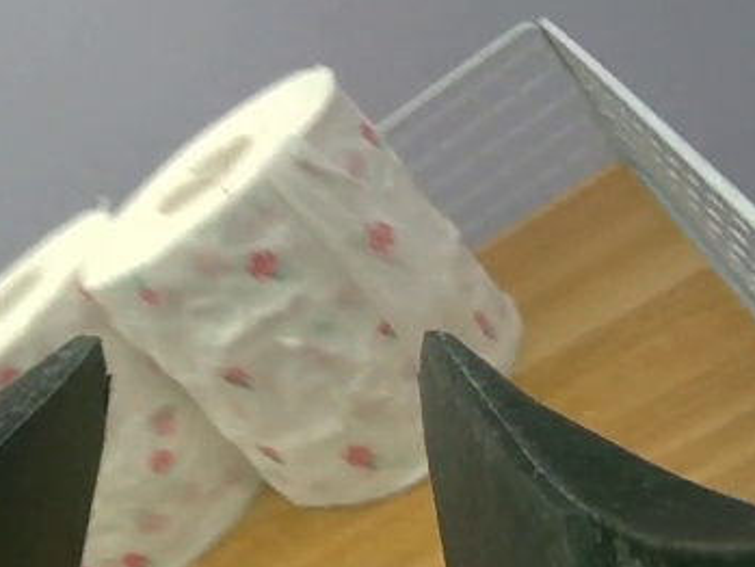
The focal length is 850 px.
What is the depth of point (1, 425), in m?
0.101
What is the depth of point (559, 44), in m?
0.325
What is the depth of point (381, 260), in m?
0.268
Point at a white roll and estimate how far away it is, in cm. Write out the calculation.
Position in the image: (282, 265)
Opposite edges: (196, 397), (433, 209)
Size in pixels = sqrt((433 - 196)^2 + (397 - 209)^2) = 303 px
Actual size ≈ 10.1 cm
Distance from the camera = focal length * actual size / size in pixels = 850 * 10.1 / 303 = 28.3 cm
